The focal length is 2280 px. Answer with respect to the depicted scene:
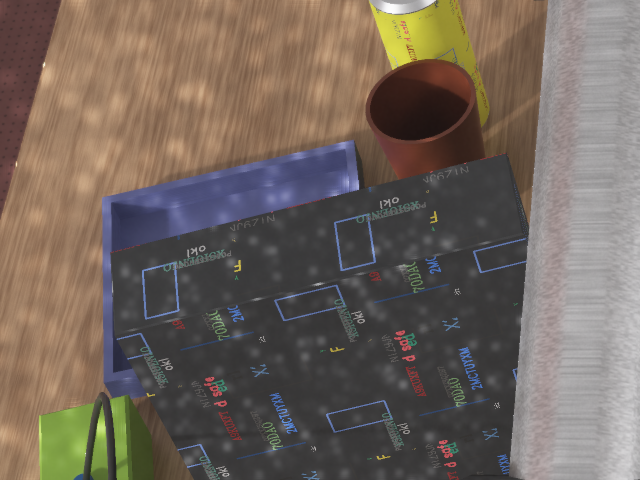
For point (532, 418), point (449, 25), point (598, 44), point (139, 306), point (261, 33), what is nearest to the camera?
point (532, 418)

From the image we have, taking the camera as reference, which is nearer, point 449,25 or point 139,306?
point 139,306

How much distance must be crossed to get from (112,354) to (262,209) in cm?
14.8

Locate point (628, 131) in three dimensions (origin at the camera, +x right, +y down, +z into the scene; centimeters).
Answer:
(12.6, -4.4, 93.6)

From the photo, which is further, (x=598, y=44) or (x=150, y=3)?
(x=150, y=3)

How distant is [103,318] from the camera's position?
1461 mm

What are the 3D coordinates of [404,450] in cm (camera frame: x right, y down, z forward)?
(4.4, 11.0, 119.7)

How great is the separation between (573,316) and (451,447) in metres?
0.308

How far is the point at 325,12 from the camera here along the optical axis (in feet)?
5.299

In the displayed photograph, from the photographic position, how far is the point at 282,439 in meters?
1.178

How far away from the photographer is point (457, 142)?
4.556 ft

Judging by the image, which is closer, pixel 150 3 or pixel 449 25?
pixel 449 25

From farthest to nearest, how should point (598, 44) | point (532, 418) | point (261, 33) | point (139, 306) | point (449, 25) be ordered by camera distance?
point (261, 33)
point (449, 25)
point (139, 306)
point (598, 44)
point (532, 418)

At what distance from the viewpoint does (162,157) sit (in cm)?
156.8

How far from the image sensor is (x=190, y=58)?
1622 millimetres

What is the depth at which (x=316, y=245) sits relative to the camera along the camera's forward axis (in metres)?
1.102

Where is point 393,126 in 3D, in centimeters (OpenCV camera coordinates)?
(4.6, -7.1, 143.8)

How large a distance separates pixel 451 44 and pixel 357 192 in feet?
1.128

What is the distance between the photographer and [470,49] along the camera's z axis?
146.4 cm

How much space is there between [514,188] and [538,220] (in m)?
0.155

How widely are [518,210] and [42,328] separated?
50.4 cm

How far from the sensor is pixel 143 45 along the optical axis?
1642 mm

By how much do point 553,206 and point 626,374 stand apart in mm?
81
